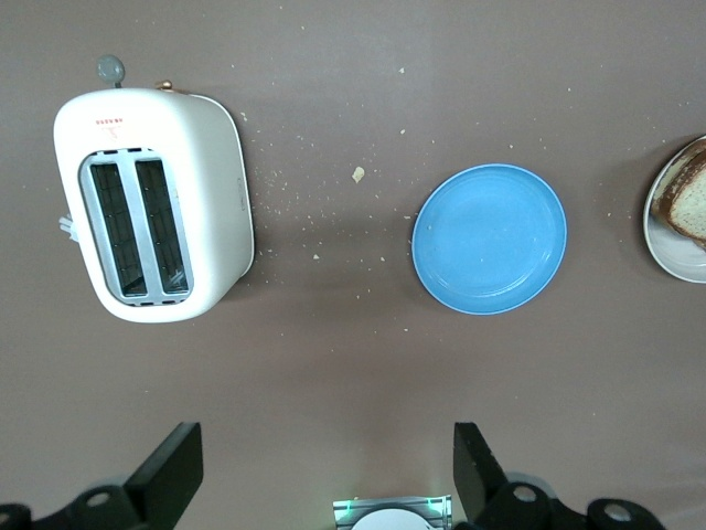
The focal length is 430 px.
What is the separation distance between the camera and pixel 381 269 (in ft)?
1.908

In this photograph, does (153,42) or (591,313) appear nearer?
(153,42)

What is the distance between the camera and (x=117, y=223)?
0.425m

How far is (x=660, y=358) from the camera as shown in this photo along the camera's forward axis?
0.623 meters

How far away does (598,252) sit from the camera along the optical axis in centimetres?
57.5

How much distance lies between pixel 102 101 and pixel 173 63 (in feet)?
0.554

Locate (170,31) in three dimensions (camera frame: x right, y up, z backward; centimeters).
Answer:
(-21.7, 27.7, -49.2)

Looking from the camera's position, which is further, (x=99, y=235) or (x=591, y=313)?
(x=591, y=313)

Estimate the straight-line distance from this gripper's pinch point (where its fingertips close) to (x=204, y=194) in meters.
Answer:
0.303

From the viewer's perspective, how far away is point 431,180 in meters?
0.545

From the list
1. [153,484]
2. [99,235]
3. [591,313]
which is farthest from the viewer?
[591,313]

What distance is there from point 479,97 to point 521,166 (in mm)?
101

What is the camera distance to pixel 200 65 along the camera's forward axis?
503 mm

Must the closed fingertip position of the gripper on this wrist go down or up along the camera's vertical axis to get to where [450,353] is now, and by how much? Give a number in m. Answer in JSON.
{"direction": "down", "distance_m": 0.060}

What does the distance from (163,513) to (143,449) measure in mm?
657

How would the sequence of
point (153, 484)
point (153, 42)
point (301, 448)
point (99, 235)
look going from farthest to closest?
point (301, 448) → point (153, 42) → point (99, 235) → point (153, 484)

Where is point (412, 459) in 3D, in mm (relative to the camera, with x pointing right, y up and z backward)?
(88, -303, -679)

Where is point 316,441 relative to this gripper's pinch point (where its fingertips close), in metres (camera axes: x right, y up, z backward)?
(-0.053, -0.206, -0.504)

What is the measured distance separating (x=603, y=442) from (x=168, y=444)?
733mm

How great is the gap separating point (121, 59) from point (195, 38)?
3.65 inches

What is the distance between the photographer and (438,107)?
0.519m

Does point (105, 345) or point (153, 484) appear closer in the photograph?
point (153, 484)

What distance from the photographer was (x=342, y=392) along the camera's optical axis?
641 mm

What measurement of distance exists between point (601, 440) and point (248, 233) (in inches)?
24.47

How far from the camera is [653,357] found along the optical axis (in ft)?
2.043

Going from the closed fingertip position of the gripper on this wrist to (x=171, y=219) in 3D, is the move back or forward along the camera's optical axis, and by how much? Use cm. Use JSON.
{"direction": "forward", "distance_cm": 27.9}

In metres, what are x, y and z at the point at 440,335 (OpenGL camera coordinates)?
(0.120, -0.093, -0.611)
